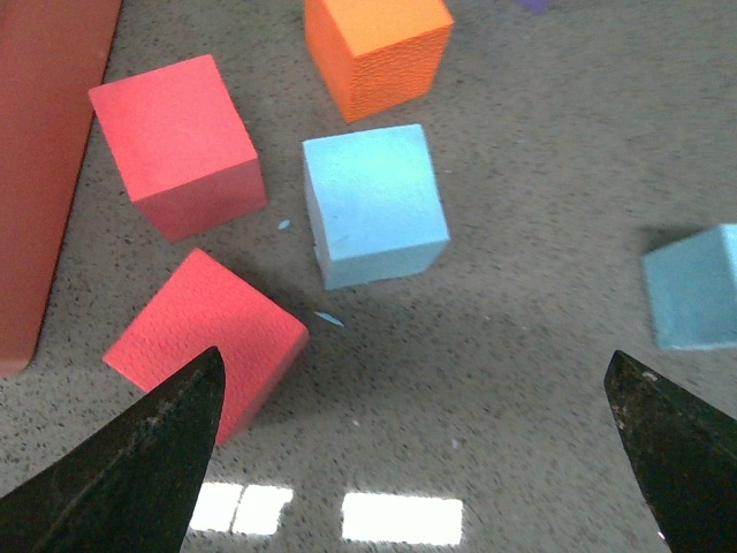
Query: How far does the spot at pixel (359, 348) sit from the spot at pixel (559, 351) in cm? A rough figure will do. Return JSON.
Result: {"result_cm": 12}
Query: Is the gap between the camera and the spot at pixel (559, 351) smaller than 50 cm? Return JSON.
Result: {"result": true}
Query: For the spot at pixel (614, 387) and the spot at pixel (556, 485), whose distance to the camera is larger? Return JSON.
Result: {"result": "spot at pixel (556, 485)"}
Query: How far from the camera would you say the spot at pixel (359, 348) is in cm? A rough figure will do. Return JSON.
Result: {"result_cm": 25}
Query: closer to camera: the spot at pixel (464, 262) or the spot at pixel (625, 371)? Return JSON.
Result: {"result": "spot at pixel (625, 371)"}
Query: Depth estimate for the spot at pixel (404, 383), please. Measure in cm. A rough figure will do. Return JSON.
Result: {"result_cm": 25}
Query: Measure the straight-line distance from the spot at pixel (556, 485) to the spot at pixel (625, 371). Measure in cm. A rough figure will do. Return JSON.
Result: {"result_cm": 19}
